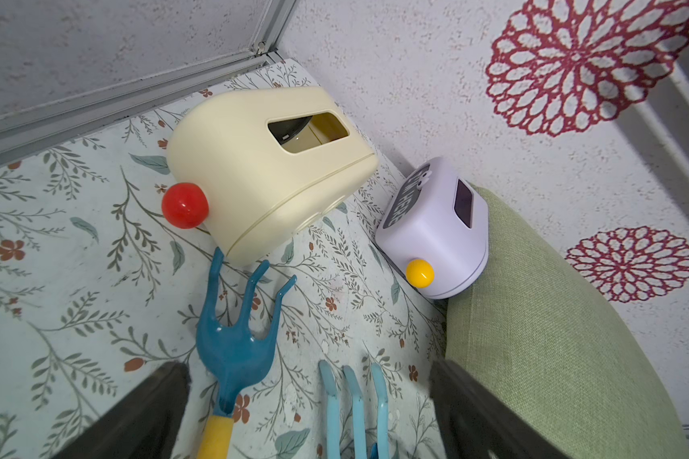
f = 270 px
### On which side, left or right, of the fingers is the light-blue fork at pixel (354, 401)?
right

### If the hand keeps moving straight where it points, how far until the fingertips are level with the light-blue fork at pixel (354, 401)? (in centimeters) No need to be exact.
8

